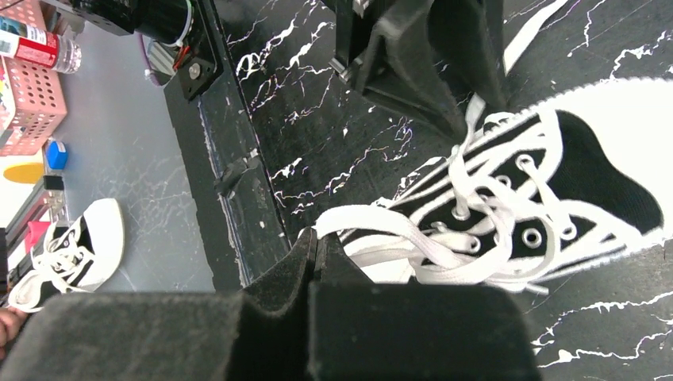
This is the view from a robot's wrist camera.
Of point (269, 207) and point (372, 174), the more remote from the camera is point (269, 207).
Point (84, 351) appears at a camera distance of 0.030 meters.
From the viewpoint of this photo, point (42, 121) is 0.653 meters away.
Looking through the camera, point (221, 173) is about 0.389 meters away.
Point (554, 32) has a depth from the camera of 0.213 meters.
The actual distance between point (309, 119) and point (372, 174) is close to 0.086 meters.
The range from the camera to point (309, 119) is 0.320 meters.
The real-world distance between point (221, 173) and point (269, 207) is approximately 0.084 meters.
